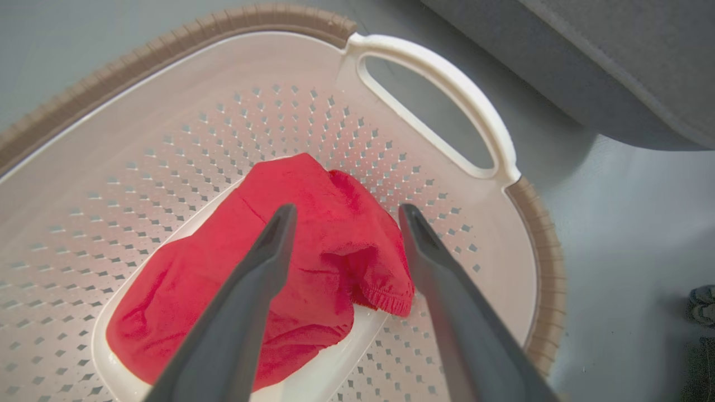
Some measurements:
Estimate how far from the lens the point at (412,60) is. Write numbers in words.
Answer: thirteen centimetres
Is a cream perforated basket visible? Reply YES or NO.
Answer: YES
Give the depth of the point at (89,123) relative to the camera. Write numbers in words.
Answer: thirteen centimetres
distance from camera to the red garment seen at (302,268)? Write numbers in words. (Use "unknown" if it's out of view.)
Answer: seventeen centimetres
